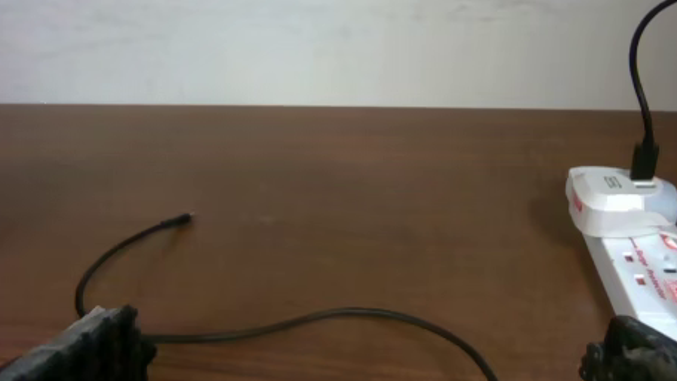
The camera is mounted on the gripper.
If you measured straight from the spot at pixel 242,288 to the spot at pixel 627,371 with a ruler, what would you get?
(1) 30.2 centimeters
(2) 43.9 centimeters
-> 1
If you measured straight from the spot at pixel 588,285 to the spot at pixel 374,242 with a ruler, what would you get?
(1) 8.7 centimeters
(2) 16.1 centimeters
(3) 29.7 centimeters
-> 2
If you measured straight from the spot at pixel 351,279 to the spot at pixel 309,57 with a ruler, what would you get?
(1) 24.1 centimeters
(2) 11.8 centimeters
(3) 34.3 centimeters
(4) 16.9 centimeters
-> 3
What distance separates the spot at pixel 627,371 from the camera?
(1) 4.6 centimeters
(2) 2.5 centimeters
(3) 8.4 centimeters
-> 3
